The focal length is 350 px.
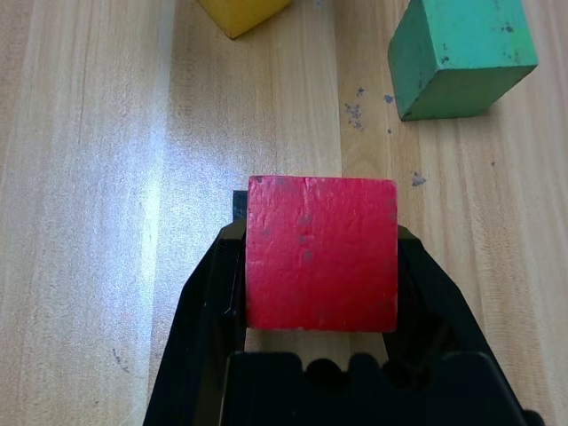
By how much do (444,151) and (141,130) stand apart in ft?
0.474

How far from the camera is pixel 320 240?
9.6 centimetres

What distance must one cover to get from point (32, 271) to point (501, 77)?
211 mm

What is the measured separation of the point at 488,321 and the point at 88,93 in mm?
210

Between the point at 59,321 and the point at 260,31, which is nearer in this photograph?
the point at 59,321

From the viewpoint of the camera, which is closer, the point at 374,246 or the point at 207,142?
the point at 374,246

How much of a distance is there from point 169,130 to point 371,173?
9.7 centimetres

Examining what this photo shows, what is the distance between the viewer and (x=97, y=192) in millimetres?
156

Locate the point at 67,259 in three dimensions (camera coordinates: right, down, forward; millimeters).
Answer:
(-90, 20, 148)

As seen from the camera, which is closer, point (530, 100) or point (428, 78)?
point (428, 78)

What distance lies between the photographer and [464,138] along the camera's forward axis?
6.69 inches

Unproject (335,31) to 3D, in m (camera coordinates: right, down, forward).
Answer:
(0.029, -0.095, 0.182)

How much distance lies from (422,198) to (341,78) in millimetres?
72

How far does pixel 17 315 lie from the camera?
14.1cm

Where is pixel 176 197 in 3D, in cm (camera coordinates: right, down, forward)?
(-4.6, -0.7, 15.7)

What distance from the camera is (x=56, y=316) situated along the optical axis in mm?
142

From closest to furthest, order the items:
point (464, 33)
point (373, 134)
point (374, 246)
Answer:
point (374, 246)
point (464, 33)
point (373, 134)

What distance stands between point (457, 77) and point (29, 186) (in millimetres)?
189

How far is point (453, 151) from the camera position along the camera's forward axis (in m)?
0.168

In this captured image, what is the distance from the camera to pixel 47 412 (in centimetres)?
13.2

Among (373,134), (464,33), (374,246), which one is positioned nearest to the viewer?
(374,246)

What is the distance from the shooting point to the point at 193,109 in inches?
6.58

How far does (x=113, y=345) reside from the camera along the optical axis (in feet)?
0.458
